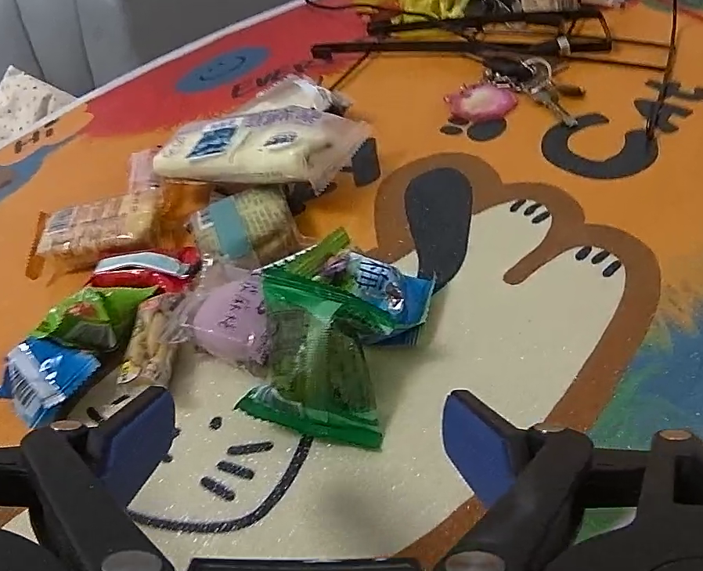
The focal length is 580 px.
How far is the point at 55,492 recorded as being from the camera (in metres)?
0.07

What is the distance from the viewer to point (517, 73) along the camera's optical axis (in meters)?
0.37

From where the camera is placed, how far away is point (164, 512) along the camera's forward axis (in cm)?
20.6

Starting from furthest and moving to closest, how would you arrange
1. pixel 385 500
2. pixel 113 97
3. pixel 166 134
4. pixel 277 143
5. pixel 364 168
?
pixel 113 97, pixel 166 134, pixel 364 168, pixel 277 143, pixel 385 500

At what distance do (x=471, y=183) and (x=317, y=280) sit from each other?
0.394 feet

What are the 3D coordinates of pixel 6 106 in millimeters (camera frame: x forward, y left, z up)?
(984, 683, 354)

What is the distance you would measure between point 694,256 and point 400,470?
160 millimetres

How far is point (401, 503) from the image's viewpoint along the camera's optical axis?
19.1cm

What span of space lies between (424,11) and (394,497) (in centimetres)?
41.1

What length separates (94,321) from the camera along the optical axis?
0.25 meters

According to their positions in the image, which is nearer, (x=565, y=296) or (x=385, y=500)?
(x=385, y=500)

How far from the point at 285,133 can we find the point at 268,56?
269mm

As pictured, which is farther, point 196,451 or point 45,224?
point 45,224

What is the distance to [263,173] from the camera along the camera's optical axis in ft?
0.99

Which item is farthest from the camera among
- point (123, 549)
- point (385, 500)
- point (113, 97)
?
point (113, 97)

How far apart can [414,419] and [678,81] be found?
293mm

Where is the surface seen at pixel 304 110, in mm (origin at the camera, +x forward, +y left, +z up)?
(312, 25, 96)

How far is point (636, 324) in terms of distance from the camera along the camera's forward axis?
0.22 m

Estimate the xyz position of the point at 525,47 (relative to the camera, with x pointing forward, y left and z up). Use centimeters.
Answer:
(38.2, -12.7, 16.7)

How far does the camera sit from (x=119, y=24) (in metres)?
0.95

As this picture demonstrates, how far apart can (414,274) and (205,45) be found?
1.535 feet

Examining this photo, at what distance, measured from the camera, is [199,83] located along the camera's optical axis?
517 millimetres

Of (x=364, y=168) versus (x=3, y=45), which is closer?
(x=364, y=168)
